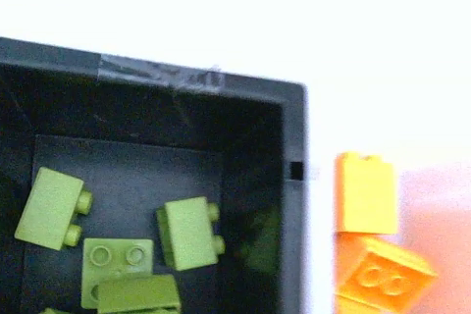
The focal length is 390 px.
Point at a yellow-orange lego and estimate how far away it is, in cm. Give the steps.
Pixel: (380, 275)
Edges: (371, 304), (390, 243)
Span in the image = sqrt((390 - 371)^2 + (304 - 243)^2) = 64 px
Actual span: about 3.5 cm
Depth = focal length * actual span / span in the image = 390 * 3.5 / 64 = 21.3 cm
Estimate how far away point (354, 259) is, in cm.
19.7
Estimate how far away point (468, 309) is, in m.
0.197
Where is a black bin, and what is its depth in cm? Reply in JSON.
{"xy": [153, 133], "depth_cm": 18.8}
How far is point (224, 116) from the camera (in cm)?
16.0
